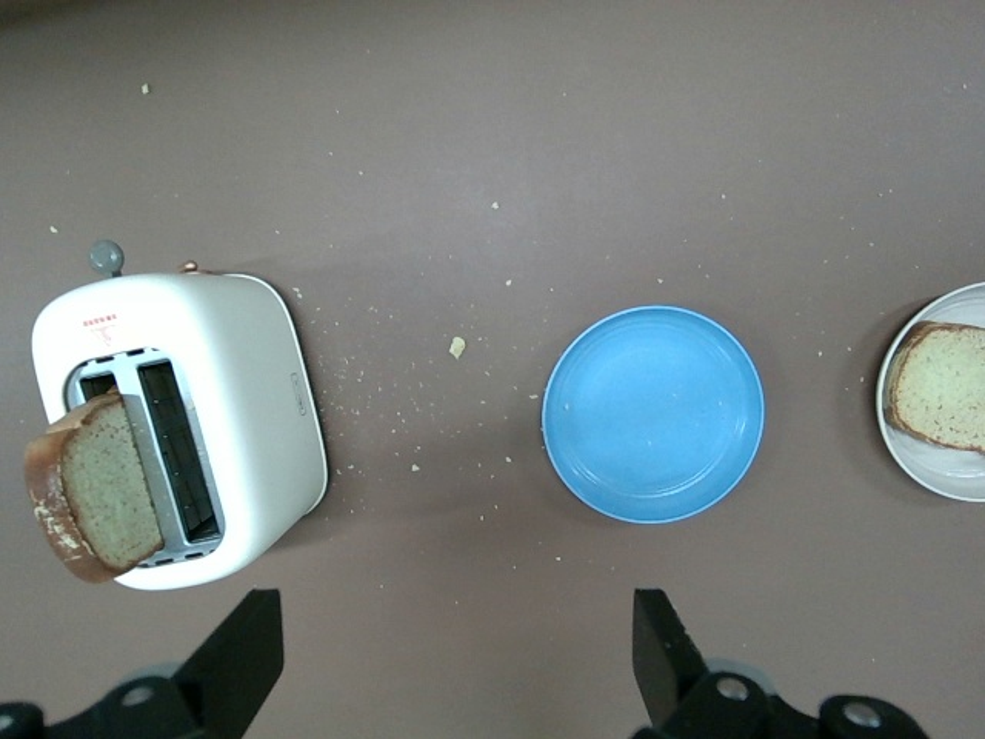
If a hand at the photo's centre retreats from the toaster, does it go right or left? Return JSON.
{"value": "right"}

Relative to the toaster, is the camera's pointing error a leftward one? Return JSON.
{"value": "no"}

